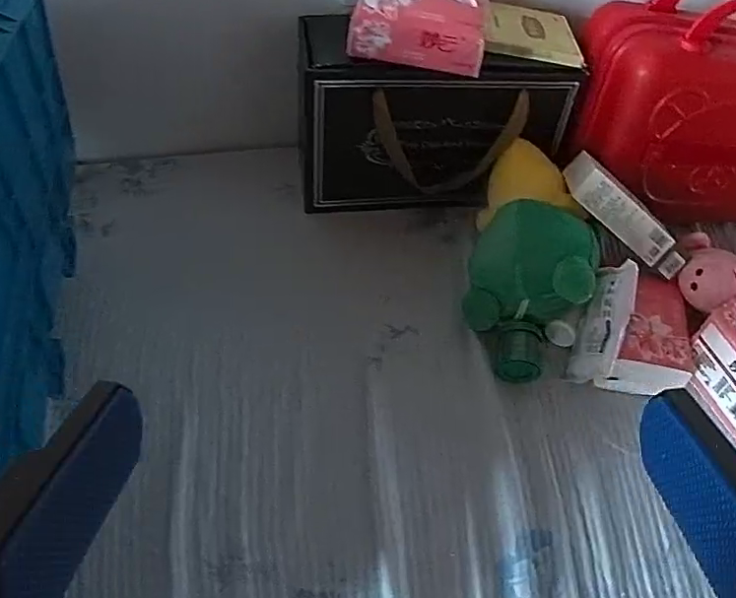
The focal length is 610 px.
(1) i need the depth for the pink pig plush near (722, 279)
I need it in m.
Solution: 0.510 meters
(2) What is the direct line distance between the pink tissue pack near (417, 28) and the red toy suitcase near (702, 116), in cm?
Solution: 30.7 centimeters
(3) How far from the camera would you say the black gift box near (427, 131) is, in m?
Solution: 0.567 meters
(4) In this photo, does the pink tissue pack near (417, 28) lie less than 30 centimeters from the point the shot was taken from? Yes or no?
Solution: no
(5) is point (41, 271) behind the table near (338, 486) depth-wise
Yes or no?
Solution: no
